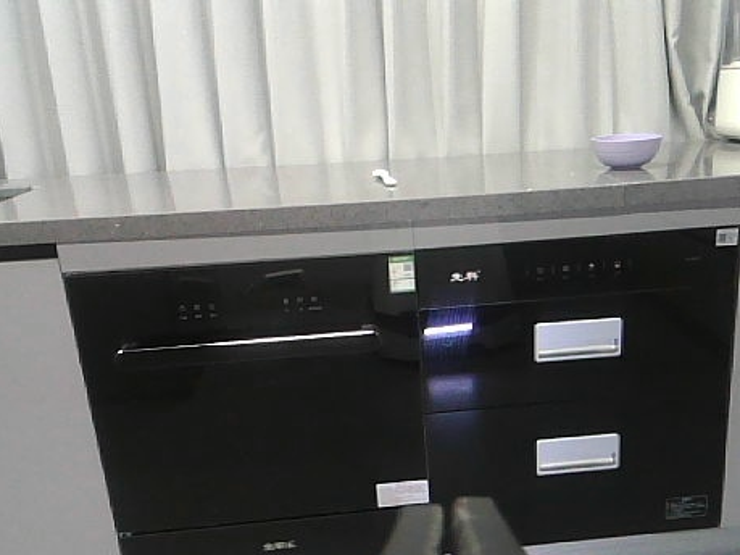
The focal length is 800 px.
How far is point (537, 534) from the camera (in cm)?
160.0
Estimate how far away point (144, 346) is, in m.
1.374
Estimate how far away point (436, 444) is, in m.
1.501
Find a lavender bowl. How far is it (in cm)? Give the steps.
Position in the image: (624, 149)
Edge pixels: (595, 151), (656, 151)
Apparent size = 656 - 595 = 61 px
Physical size ≈ 11.8 cm
Depth = focal length × physical size / apparent size = 800 × 11.8 / 61 = 154.8 cm
